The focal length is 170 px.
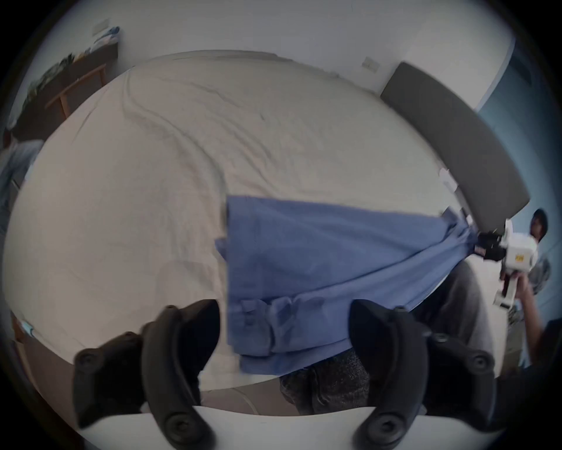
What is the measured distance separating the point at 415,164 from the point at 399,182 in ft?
0.860

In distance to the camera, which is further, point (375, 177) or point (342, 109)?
point (342, 109)

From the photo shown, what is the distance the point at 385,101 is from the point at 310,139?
160.0 centimetres

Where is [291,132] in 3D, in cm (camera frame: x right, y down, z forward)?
(1.6, -14.9, 24.0)

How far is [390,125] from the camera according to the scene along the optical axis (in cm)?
55.1

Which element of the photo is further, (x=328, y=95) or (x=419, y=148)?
(x=419, y=148)

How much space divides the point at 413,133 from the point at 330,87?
71.2 cm

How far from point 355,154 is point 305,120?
4.51 inches

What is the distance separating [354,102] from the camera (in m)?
0.523

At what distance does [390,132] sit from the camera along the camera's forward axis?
483 millimetres

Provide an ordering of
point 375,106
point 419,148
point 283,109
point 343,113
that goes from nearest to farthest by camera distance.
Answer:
point 283,109 → point 343,113 → point 419,148 → point 375,106

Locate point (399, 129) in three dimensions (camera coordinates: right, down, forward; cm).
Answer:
(57.3, -46.6, 59.1)

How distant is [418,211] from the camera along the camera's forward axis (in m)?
0.270

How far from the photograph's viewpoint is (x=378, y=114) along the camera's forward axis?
0.567 meters

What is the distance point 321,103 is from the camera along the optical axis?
36.3 centimetres

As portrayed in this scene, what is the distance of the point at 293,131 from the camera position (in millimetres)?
242

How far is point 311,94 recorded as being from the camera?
386 mm

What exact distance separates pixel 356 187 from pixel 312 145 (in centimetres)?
9.2

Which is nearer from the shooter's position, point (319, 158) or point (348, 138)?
point (319, 158)

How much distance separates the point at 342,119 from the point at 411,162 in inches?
10.89

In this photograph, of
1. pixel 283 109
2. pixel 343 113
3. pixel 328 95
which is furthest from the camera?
pixel 328 95

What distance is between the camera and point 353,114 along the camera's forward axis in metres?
0.409

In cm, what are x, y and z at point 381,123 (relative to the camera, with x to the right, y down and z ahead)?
(39.3, -39.9, 49.7)
